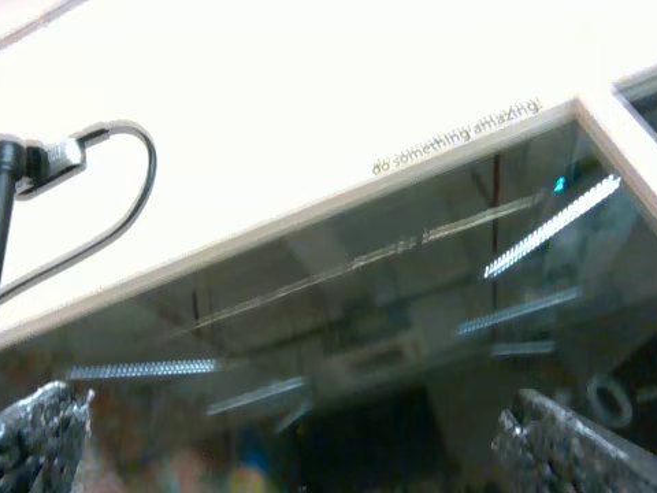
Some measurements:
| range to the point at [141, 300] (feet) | 4.8 |
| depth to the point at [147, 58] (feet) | 5.2 |
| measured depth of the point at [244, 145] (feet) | 4.3 |
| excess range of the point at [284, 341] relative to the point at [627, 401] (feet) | 1.7 |
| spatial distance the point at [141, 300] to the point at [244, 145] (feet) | 2.1 |
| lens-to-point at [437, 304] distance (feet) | 4.3 |
